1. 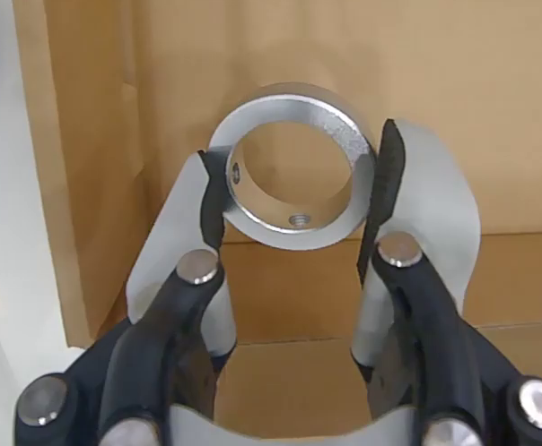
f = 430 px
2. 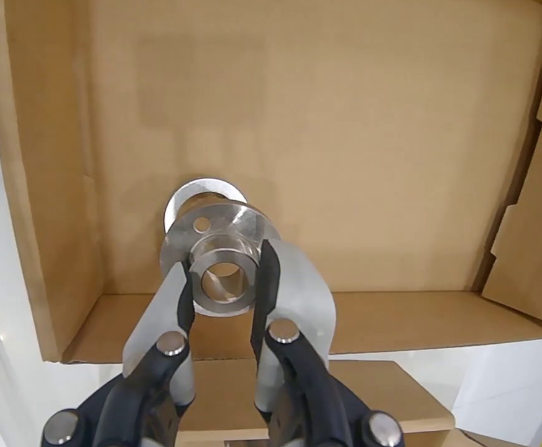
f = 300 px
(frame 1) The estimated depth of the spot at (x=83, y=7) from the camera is 12.5 centimetres.
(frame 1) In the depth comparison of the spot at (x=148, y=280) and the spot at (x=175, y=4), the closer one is the spot at (x=148, y=280).
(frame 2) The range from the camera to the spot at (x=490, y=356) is 30.4 centimetres.
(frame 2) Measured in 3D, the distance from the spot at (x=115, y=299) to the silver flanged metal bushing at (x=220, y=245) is 11.0 centimetres.
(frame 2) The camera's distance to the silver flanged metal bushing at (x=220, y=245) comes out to 11.6 centimetres.
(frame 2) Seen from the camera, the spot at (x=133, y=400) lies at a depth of 6.2 centimetres.
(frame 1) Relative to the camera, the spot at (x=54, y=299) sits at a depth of 23.4 centimetres.
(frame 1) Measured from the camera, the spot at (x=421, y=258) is 8.3 centimetres away.
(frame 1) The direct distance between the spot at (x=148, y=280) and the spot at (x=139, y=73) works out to 11.3 centimetres.
